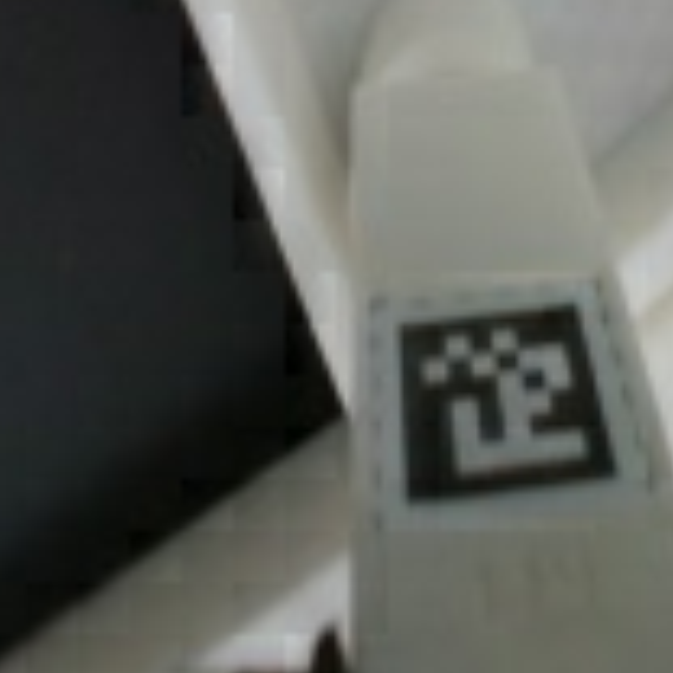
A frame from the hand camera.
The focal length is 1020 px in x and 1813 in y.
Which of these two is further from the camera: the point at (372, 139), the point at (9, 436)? point at (9, 436)
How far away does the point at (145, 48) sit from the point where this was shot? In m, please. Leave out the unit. 0.192
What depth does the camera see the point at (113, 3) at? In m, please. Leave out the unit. 0.190
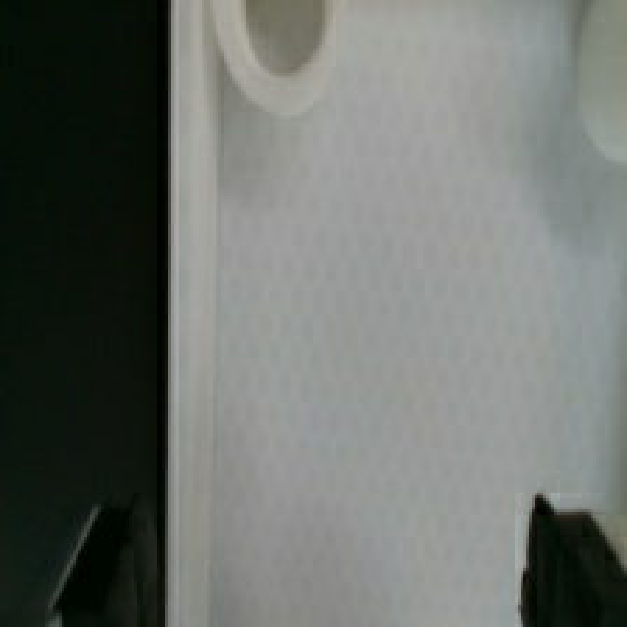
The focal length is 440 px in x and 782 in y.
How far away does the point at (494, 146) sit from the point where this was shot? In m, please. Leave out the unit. 0.141
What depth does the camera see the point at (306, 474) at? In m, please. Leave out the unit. 0.151
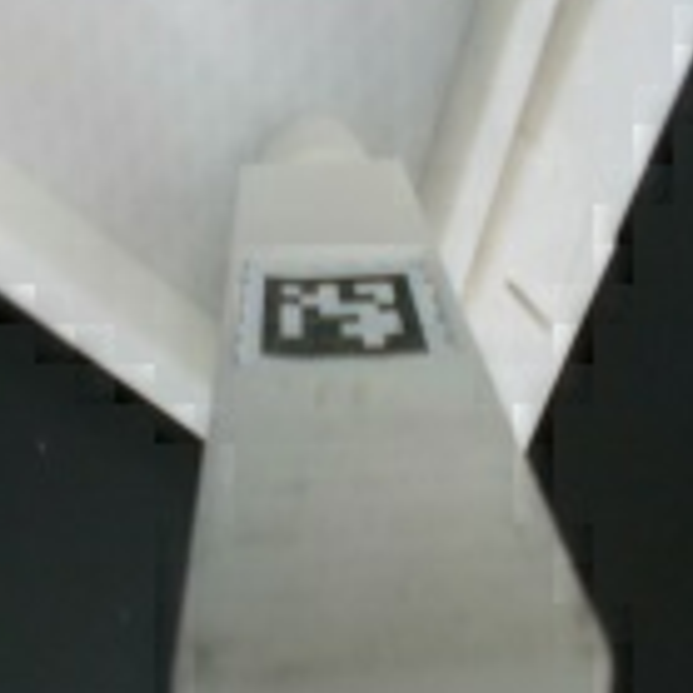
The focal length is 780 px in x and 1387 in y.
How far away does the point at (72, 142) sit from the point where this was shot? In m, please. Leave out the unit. 0.174
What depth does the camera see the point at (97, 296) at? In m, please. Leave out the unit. 0.157
